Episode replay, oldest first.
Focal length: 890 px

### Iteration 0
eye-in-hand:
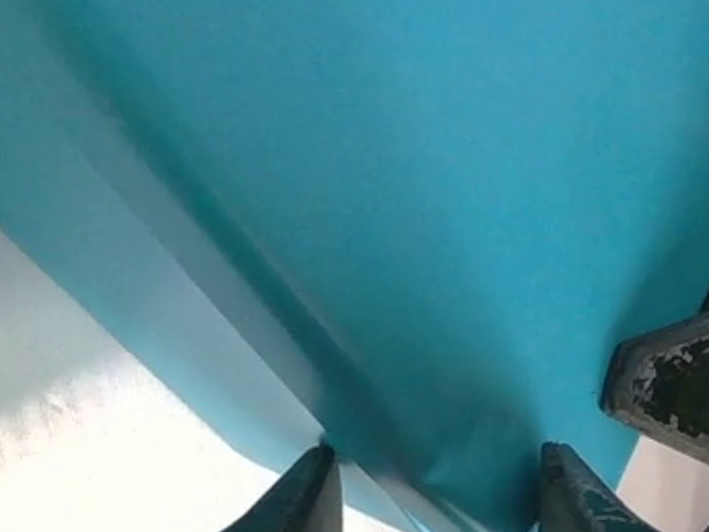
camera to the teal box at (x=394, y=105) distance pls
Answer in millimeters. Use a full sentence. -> Relative to the camera, the teal box at (x=394, y=105) sits at a depth of 123 millimetres.
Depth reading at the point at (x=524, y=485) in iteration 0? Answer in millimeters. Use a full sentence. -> The estimated depth of the point at (x=524, y=485) in iteration 0 from the camera is 143 millimetres.

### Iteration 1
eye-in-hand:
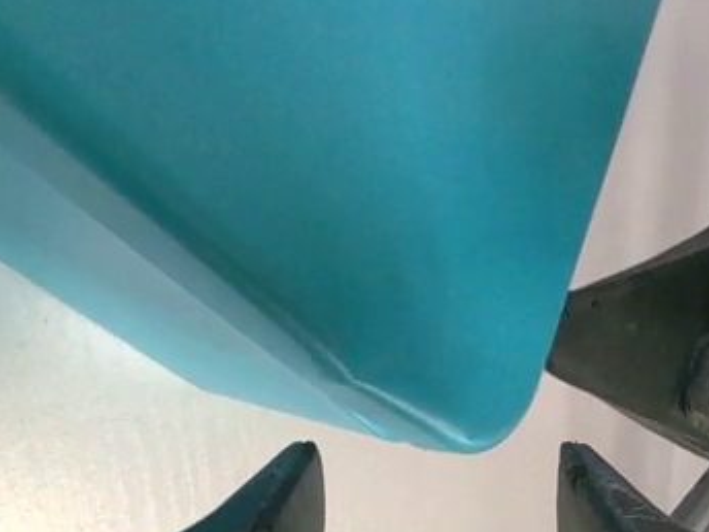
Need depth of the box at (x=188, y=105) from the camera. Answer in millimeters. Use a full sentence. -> The camera depth at the box at (x=188, y=105) is 113 millimetres.
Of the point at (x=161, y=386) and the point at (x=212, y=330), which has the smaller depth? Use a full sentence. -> Of the point at (x=212, y=330) and the point at (x=161, y=386), the one nearer the lens is the point at (x=212, y=330).
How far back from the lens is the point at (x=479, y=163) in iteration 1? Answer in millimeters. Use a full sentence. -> Along the camera's viewing axis, the point at (x=479, y=163) in iteration 1 is 155 millimetres out.
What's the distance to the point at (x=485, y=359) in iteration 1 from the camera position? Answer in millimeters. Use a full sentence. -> From where the picture was taken, the point at (x=485, y=359) in iteration 1 is about 156 millimetres away.
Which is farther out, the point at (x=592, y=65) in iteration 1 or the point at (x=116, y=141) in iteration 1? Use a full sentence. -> Comparing the point at (x=116, y=141) in iteration 1 and the point at (x=592, y=65) in iteration 1, the more distant object is the point at (x=592, y=65) in iteration 1.
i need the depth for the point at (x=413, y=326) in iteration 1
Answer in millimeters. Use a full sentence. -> The point at (x=413, y=326) in iteration 1 is at a depth of 144 millimetres.
